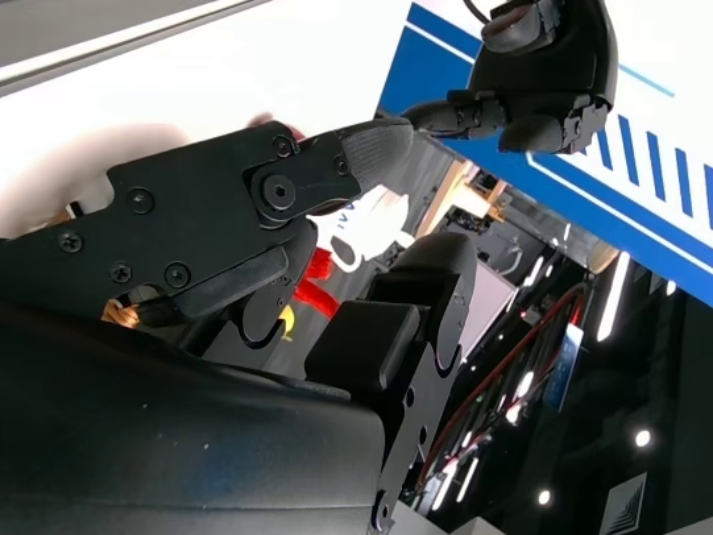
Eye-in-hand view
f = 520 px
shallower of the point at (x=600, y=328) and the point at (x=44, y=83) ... point at (x=44, y=83)
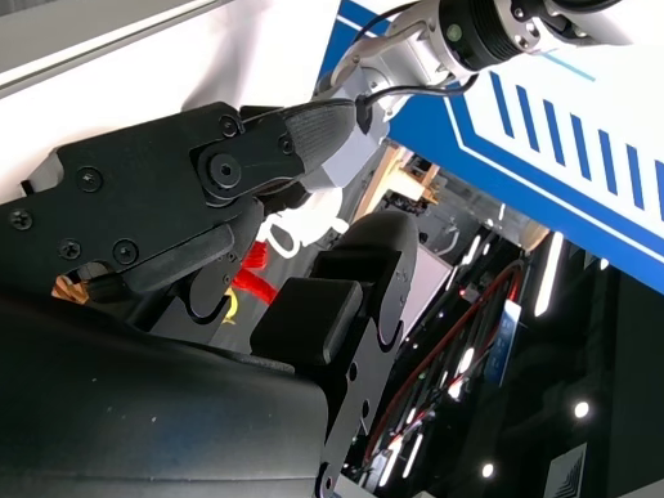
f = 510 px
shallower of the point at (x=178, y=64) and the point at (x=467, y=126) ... point at (x=178, y=64)
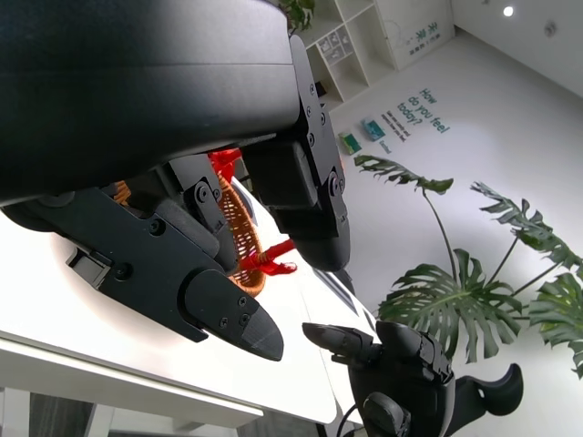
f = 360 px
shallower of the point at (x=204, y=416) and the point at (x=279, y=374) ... point at (x=204, y=416)
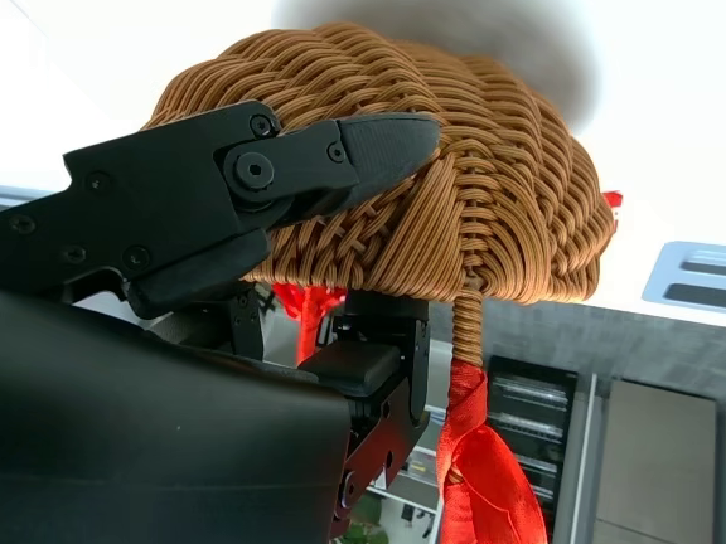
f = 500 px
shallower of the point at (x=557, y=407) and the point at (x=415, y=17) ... point at (x=415, y=17)
